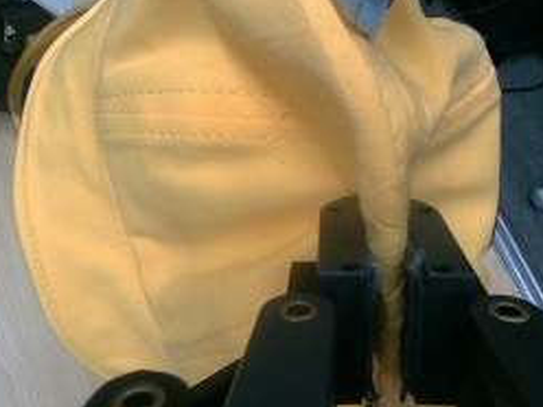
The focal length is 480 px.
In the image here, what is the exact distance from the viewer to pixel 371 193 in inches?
3.33

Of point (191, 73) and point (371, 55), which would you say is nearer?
point (371, 55)

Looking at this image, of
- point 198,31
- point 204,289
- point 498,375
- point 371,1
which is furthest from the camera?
point 204,289

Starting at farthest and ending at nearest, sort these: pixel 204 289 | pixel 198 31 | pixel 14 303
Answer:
pixel 14 303 > pixel 204 289 > pixel 198 31

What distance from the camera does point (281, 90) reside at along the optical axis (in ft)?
0.372

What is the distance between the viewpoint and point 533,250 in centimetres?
132.0

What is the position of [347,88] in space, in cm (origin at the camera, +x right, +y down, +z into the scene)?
(1.3, -2.0, 8.3)

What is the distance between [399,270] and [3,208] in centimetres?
39.7

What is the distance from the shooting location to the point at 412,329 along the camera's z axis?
3.11 inches

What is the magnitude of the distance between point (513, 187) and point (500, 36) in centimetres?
52.3

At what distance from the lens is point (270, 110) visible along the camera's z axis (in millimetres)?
119

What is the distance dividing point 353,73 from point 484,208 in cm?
8.7

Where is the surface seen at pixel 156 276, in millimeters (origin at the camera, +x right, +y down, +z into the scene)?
(-37, 24, 160)

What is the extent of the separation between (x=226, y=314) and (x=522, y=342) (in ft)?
0.318

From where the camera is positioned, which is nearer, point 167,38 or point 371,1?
point 371,1

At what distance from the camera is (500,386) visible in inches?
2.26

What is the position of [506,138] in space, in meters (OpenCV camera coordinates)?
(0.779, -0.215, 1.497)

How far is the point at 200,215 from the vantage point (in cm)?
13.7

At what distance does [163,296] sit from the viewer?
0.158m

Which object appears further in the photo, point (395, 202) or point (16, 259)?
point (16, 259)

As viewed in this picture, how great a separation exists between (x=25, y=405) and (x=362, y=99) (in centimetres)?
36.2

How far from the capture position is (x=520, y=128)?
1.538 metres

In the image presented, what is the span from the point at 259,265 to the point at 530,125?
1706 millimetres
